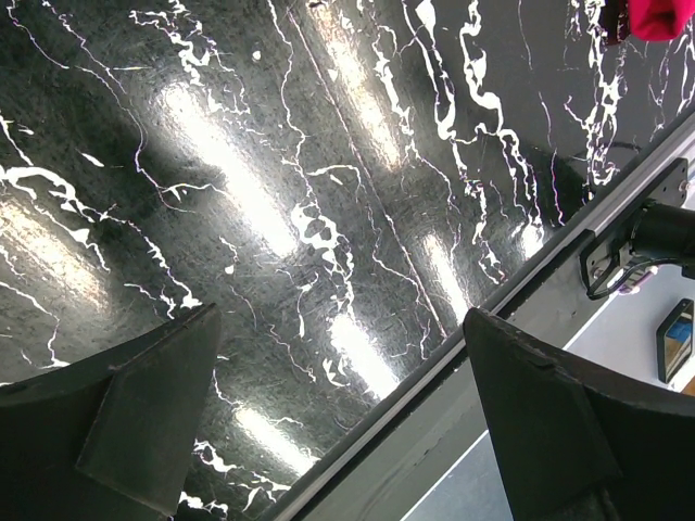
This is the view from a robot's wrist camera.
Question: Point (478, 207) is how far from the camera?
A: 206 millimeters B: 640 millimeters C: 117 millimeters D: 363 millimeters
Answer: D

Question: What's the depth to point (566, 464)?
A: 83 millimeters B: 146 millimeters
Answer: A

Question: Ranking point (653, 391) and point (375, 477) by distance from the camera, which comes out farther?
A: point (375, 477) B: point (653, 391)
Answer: A

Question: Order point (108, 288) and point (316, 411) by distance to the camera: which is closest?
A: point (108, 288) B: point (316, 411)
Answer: A

